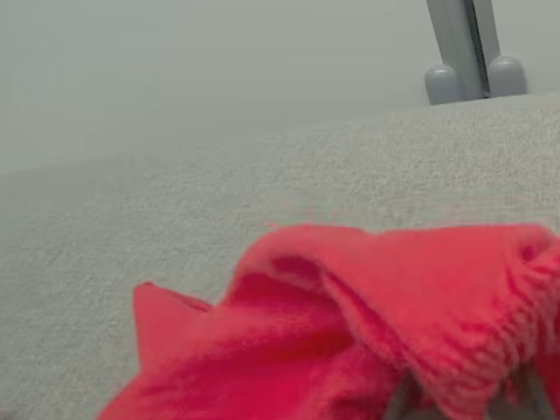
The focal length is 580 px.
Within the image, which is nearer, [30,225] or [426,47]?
[30,225]

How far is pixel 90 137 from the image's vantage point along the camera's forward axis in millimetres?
915

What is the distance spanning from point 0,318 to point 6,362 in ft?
0.12

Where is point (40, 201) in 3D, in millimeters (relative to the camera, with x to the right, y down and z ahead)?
(-146, -2, 429)

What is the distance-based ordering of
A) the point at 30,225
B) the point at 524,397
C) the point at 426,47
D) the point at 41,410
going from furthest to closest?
the point at 426,47 > the point at 30,225 > the point at 41,410 > the point at 524,397

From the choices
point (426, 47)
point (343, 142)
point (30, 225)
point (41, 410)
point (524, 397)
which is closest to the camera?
point (524, 397)

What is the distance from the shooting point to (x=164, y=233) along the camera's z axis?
12.68 inches

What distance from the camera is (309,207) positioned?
0.942 ft

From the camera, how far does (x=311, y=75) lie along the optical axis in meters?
0.72

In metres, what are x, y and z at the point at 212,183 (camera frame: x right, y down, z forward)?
(-0.036, -0.014, 0.352)

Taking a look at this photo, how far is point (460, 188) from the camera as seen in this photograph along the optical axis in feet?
0.83

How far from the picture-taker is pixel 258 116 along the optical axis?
78.5 centimetres

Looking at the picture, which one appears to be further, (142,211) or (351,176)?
(142,211)

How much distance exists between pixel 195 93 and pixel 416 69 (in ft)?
0.93

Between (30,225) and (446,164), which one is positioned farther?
(30,225)

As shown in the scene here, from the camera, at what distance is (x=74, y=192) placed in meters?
0.42

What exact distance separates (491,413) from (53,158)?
0.96m

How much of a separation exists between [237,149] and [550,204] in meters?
0.21

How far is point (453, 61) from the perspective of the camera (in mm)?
644

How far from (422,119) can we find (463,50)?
1.150 ft

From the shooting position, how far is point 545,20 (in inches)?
22.32

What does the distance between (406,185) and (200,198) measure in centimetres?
12.0

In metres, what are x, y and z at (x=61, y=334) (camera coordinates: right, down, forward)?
(-0.092, 0.055, 0.282)
